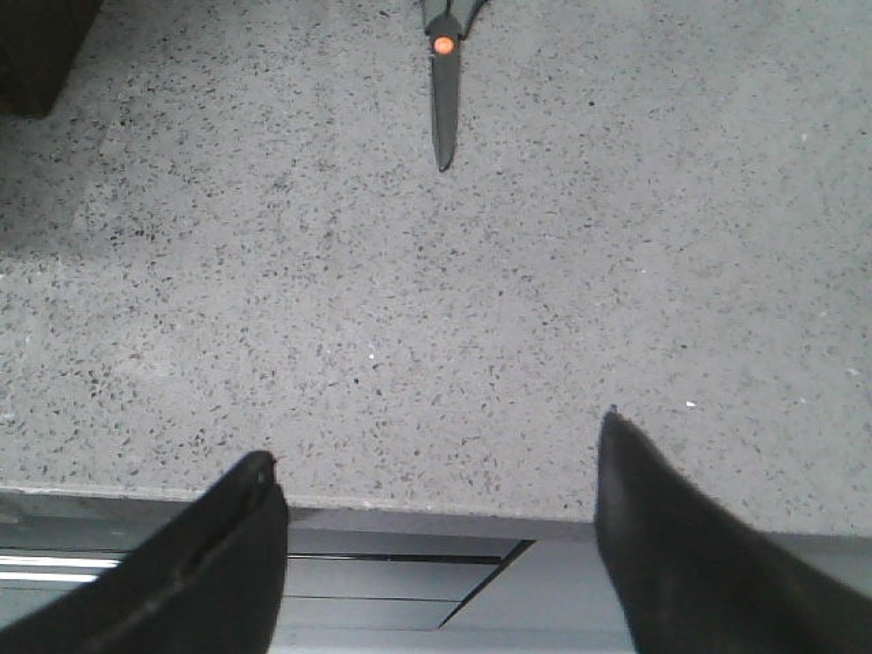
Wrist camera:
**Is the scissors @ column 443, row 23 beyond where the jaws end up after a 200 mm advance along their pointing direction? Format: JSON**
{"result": true}

